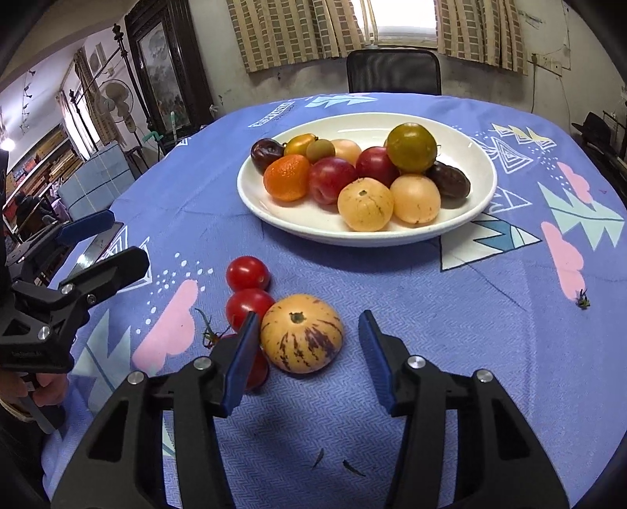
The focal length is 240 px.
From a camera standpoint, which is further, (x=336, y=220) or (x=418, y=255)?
(x=336, y=220)

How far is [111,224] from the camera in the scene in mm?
157

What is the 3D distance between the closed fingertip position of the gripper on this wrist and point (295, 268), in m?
0.052

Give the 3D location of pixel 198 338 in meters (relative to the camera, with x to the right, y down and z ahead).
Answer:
(-0.080, 0.059, 0.150)

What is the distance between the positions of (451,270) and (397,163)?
86mm

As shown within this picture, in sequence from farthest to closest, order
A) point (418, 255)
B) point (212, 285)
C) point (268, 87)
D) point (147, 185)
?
point (268, 87) → point (147, 185) → point (212, 285) → point (418, 255)

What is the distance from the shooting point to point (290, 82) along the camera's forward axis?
3.768 ft

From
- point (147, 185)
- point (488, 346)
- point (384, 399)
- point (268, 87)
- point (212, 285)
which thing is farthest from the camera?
point (268, 87)

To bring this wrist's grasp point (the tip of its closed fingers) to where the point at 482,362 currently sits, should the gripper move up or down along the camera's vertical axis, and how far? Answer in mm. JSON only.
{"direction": "down", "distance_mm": 23}

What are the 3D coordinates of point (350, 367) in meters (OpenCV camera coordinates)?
(0.021, 0.060, 0.120)

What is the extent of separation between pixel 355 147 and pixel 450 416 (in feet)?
0.768

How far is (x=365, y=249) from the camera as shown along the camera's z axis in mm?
171

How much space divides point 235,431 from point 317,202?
7.39 inches

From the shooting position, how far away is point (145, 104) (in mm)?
1277

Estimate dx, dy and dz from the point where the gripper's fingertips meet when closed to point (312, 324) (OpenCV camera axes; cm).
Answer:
(0.0, -0.5, -2.1)

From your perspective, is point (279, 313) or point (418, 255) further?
point (418, 255)

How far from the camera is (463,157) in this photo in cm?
20.5

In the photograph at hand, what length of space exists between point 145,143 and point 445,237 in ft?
8.207

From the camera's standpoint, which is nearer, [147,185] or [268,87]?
[147,185]

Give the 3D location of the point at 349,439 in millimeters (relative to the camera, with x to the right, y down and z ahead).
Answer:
(19, 91, 92)

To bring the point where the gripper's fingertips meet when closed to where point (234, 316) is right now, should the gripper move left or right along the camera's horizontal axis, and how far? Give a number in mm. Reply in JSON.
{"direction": "left", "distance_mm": 45}

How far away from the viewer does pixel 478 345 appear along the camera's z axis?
4.19 inches

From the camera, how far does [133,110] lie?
1333 millimetres

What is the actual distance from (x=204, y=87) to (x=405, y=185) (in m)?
1.676

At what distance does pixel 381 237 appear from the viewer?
132mm

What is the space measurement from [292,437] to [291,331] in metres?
0.060

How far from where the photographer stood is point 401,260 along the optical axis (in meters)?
0.159
